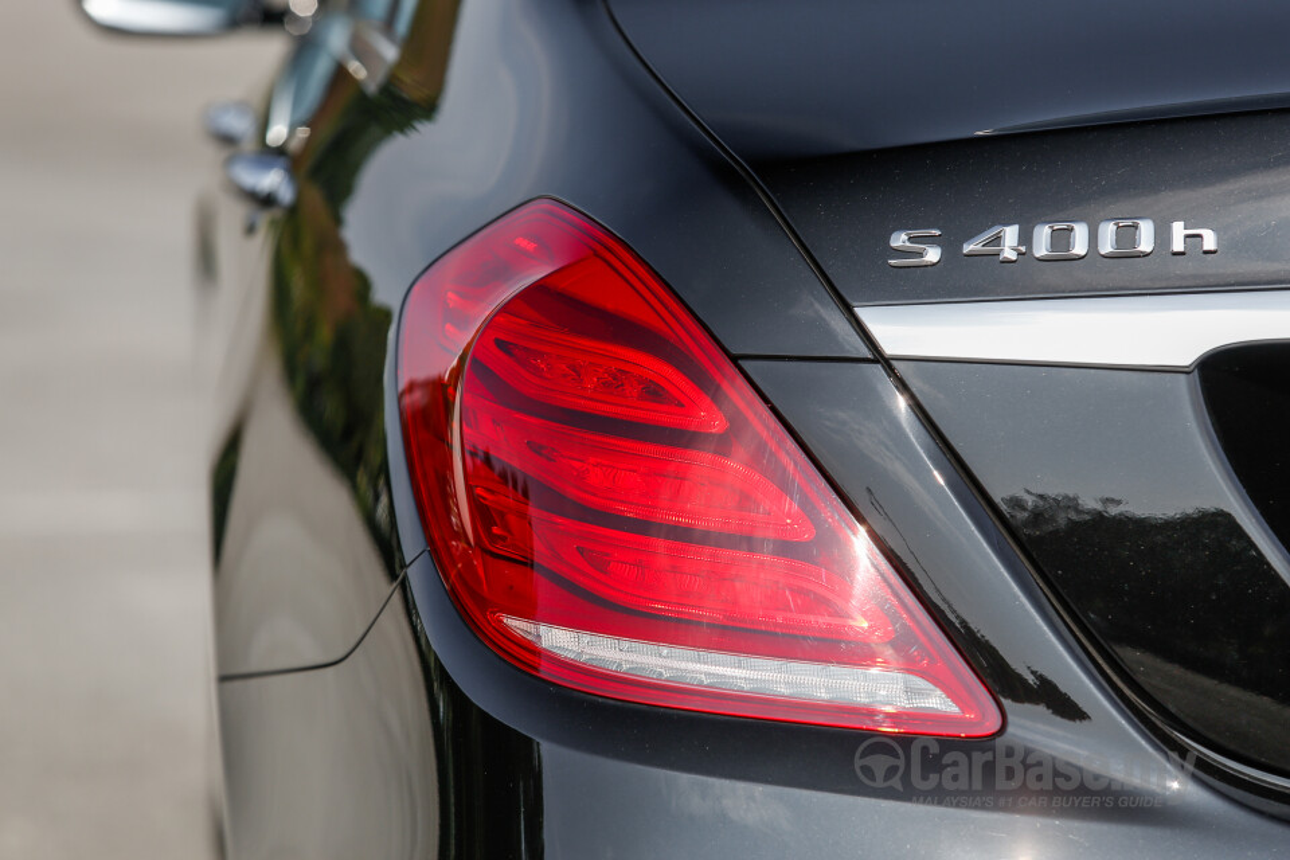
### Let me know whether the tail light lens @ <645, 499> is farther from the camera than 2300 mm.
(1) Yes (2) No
2

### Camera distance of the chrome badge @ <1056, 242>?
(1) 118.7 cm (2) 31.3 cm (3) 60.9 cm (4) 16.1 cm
1

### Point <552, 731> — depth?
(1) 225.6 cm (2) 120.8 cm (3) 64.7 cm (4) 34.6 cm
2

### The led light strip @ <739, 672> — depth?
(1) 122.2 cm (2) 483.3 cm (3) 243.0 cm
1

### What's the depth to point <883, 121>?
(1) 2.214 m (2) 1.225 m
2

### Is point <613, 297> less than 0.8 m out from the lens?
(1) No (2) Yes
1

